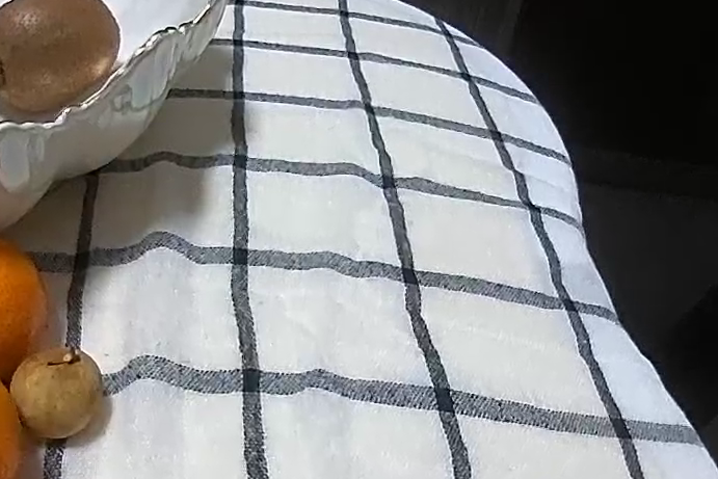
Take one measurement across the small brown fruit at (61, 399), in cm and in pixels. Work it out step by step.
Real size ~ 2.5 cm
Edge pixels: (42, 349), (76, 436)
Size in pixels = sqrt((76 - 42)**2 + (436 - 349)**2) = 93 px
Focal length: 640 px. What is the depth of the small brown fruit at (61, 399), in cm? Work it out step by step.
Depth = focal length * real size / size in pixels = 640 * 2.5 / 93 = 17.2 cm
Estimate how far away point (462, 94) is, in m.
0.311
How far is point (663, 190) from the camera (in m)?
0.518
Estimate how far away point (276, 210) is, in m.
0.240
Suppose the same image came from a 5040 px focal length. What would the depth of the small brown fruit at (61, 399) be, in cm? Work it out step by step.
Depth = focal length * real size / size in pixels = 5040 * 2.5 / 93 = 135.5 cm
